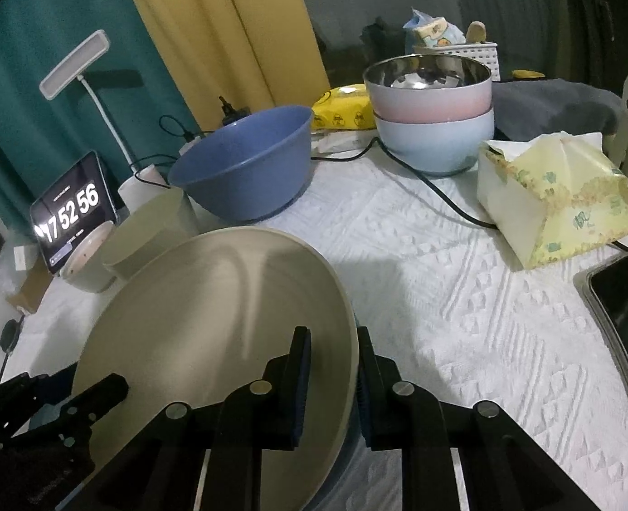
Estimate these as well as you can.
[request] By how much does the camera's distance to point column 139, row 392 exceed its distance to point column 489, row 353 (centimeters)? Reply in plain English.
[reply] by 2.5 centimeters
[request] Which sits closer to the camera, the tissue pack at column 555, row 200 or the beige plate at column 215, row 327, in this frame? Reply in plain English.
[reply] Should be the tissue pack.
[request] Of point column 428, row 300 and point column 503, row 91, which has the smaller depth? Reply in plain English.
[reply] It looks like point column 428, row 300 is nearer.
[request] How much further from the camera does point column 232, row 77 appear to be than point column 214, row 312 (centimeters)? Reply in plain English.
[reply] 17.5 centimeters behind.
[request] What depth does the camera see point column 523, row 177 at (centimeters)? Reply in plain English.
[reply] Roughly 12.6 centimeters from the viewpoint.
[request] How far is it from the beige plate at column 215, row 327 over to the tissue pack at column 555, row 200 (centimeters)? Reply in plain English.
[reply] 22.9 centimeters or so.
